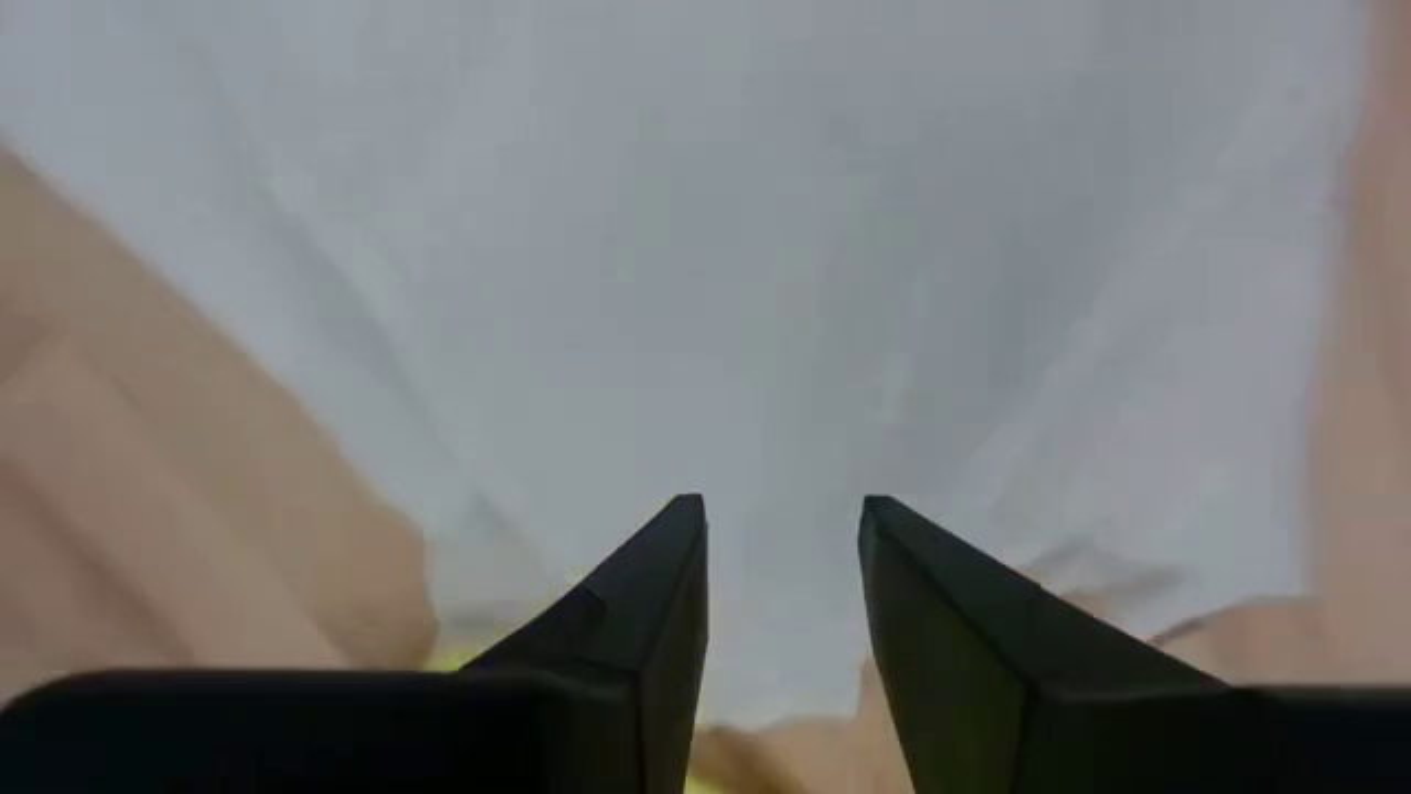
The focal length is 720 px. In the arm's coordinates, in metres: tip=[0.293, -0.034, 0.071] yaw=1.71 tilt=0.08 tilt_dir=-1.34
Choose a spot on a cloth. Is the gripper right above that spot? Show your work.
Cloth: at (785, 256)
Spot straight below the gripper: (777, 361)
Gap right in the picture ≈ 0.001 m
Gap up in the picture ≈ 0.026 m
Picture right, in the arm's axes = (cos(yaw), sin(yaw)) = (cos(1.71), sin(1.71)) = (-0.139, 0.990)
Picture up, in the arm's axes = (-sin(yaw), cos(yaw)) = (-0.990, -0.139)
Move = gap right × picture right + gap up × picture up = 0.001 × (-0.139, 0.990) + 0.026 × (-0.990, -0.139) = (-0.026, -0.003) m
Goal = tip + move = (0.293, -0.034) + (-0.026, -0.003) = (0.267, -0.037) m
Distance to move = √((-0.026)² + (-0.003)²) = 0.026 m
Lined up (within 0.02 m)? 0.026 ≥ 0.02, so no
